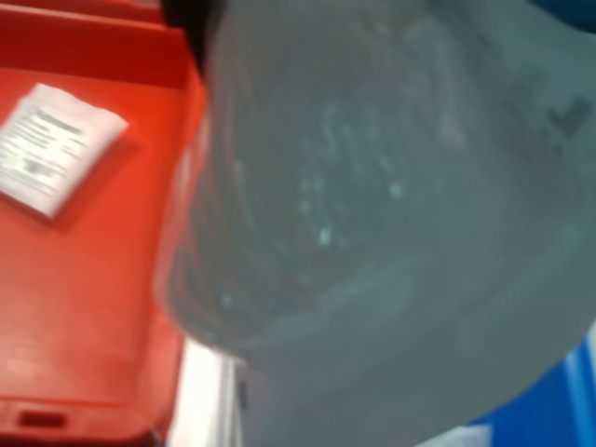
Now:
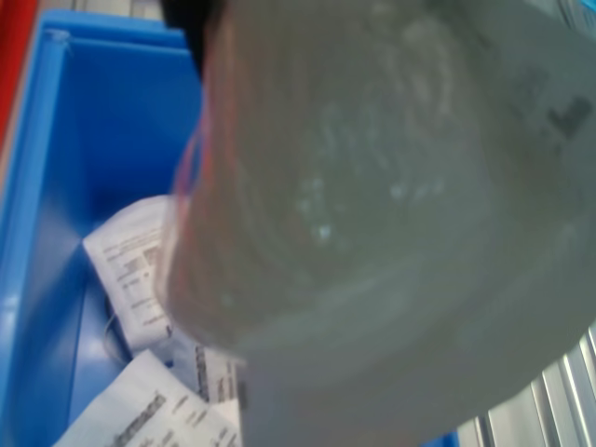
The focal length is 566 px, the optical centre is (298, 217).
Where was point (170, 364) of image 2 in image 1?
out of view
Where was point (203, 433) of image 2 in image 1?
out of view
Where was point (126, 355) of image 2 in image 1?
out of view
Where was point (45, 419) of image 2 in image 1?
out of view
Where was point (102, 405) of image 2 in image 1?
out of view
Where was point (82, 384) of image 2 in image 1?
out of view
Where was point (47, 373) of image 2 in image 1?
out of view
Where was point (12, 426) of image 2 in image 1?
out of view
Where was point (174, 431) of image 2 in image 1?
out of view
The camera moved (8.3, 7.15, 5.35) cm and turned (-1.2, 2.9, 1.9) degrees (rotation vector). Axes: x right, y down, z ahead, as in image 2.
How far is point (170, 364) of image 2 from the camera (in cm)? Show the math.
Match in image 1: out of view, so can't triangulate
Depth by eye ~ 27.7 cm
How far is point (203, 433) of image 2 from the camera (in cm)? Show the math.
Match in image 1: out of view, so can't triangulate
Depth by eye ~ 23.1 cm
